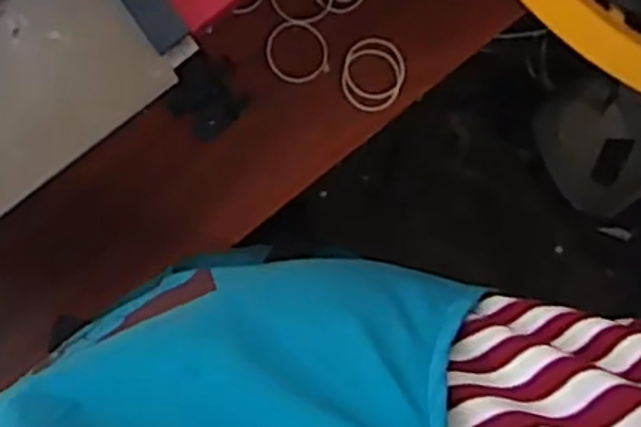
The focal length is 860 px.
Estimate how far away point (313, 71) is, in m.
0.661
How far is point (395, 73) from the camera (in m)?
0.669
